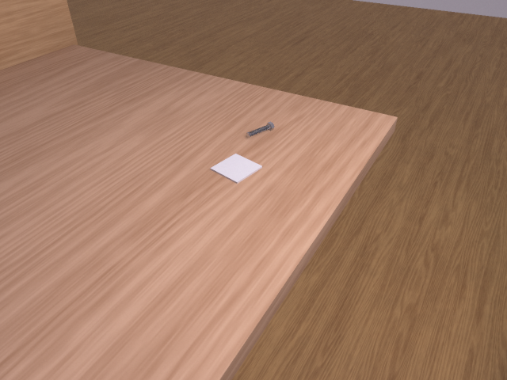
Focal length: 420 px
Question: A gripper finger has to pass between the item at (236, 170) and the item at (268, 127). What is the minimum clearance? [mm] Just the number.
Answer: 50

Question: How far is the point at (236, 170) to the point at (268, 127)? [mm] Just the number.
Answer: 128

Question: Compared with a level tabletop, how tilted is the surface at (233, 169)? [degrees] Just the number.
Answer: 0

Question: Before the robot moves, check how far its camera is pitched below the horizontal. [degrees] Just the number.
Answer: 37

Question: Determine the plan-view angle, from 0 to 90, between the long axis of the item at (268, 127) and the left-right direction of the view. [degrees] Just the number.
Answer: 38

